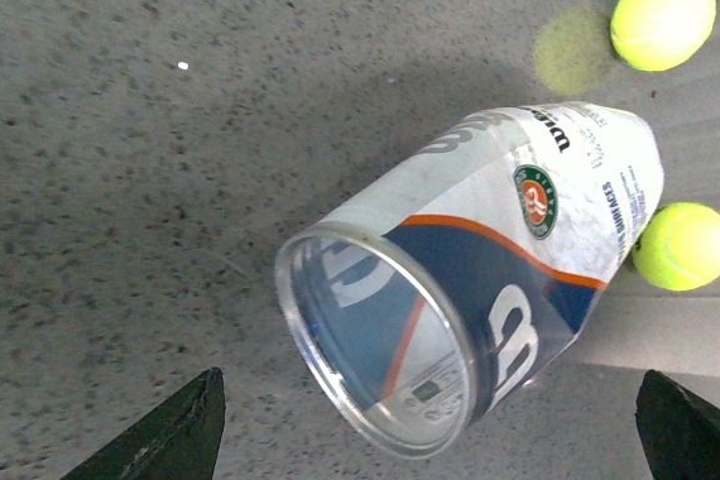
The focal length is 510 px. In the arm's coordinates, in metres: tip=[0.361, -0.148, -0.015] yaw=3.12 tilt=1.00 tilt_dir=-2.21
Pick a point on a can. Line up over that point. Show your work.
Can: at (449, 281)
Where the gripper would land: (234, 392)
Gap right in the picture ≈ 0.018 m
Gap up in the picture ≈ 0.028 m
Picture right, in the arm's axes = (cos(yaw), sin(yaw)) = (cos(3.12), sin(3.12)) = (-1.000, 0.022)
Picture up, in the arm's axes = (-sin(yaw), cos(yaw)) = (-0.022, -1.000)
Move = gap right × picture right + gap up × picture up = 0.018 × (-1.000, 0.022) + 0.028 × (-0.022, -1.000) = (-0.019, -0.028) m
Goal = tip + move = (0.361, -0.148) + (-0.019, -0.028) = (0.342, -0.176) m
Distance to move = √((-0.019)² + (-0.028)²) = 0.034 m
Lined up to begin with (within 0.02 m)? 0.034 ≥ 0.02, so no
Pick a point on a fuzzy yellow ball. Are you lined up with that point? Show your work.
Fuzzy yellow ball: at (662, 22)
Where the gripper would land: (234, 392)
Gap right in the picture ≈ 0.262 m
Gap up in the picture ≈ 0.259 m
Picture right, in the arm's axes = (cos(yaw), sin(yaw)) = (cos(3.12), sin(3.12)) = (-1.000, 0.022)
Picture up, in the arm's axes = (-sin(yaw), cos(yaw)) = (-0.022, -1.000)
Move = gap right × picture right + gap up × picture up = 0.262 × (-1.000, 0.022) + 0.259 × (-0.022, -1.000) = (-0.268, -0.253) m
Goal = tip + move = (0.361, -0.148) + (-0.268, -0.253) = (0.093, -0.401) m
Distance to move = √((-0.268)² + (-0.253)²) = 0.369 m
Lined up (within 0.02 m)? 0.369 ≥ 0.02, so no
